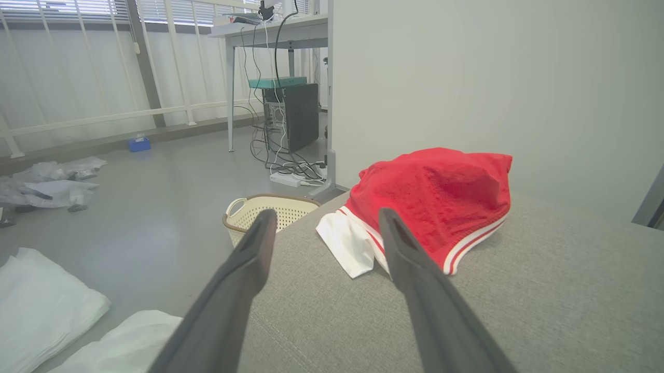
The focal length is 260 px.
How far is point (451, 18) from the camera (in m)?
0.65
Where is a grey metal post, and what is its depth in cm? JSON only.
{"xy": [143, 58], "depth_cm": 151.7}
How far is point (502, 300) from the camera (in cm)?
23.1
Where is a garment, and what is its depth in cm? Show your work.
Pixel: (443, 185)
Edge pixels: (327, 214), (509, 209)
Span in the image = √((509 − 327)² + (214 − 209)²) = 182 px
Real span ≈ 21.6 cm
Distance from the camera = focal length × real span / span in the image = 260 × 21.6 / 182 = 30.9 cm
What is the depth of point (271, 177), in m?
1.34
